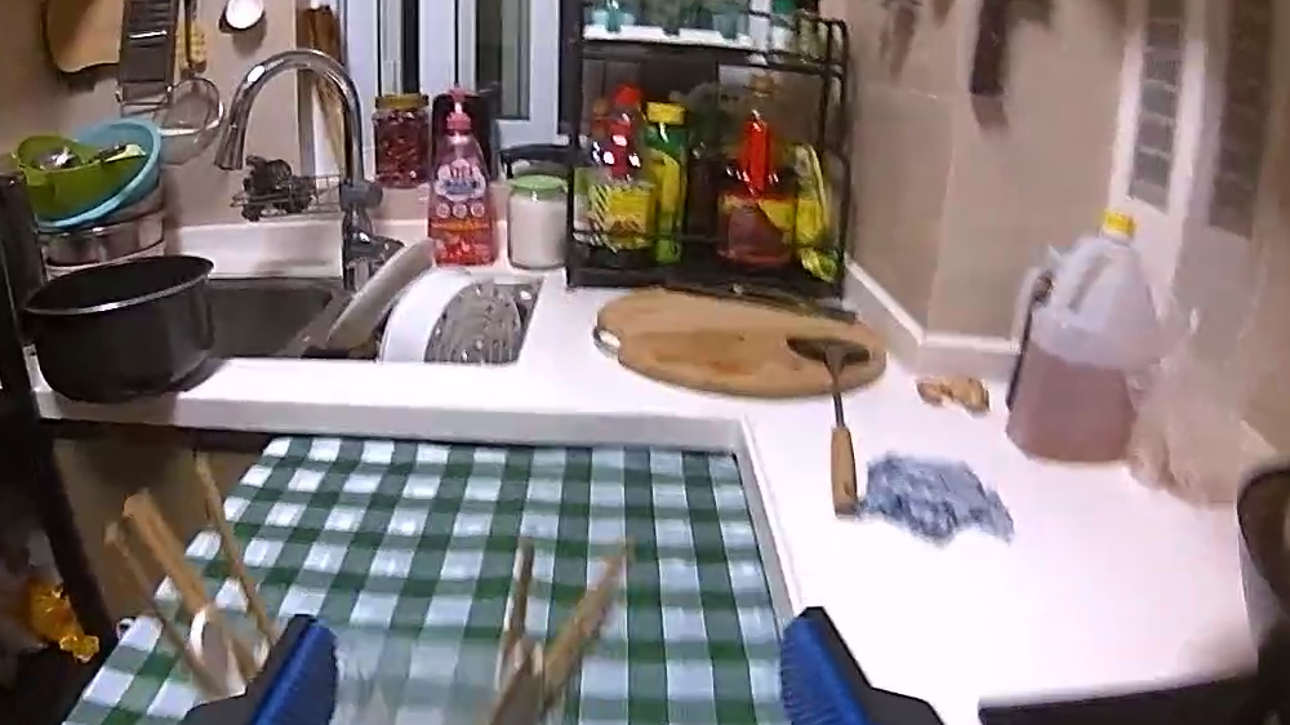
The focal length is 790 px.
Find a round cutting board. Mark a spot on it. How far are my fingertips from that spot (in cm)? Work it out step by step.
Where the fingertips would meet: at (562, 648), depth: about 12.9 cm
Round cutting board: at (737, 342), depth: about 88.1 cm
Ahead = object depth - fingertip depth = 88.1 - 12.9 = 75.2 cm
Right of the fingertips: about 20.5 cm
Down from the fingertips: about -13.6 cm
Straight-line distance = sqrt(ahead^2 + right^2 + down^2) = sqrt(75.2^2 + 20.5^2 + (-13.6)^2) = 79.1 cm
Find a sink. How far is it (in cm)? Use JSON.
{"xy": [258, 314], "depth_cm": 105.9}
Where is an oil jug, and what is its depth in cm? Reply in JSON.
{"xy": [1080, 348], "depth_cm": 62.1}
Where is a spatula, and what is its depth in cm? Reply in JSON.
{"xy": [841, 449], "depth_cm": 64.9}
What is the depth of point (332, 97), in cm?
121.1
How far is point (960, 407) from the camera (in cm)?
78.4
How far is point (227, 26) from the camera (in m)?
1.12
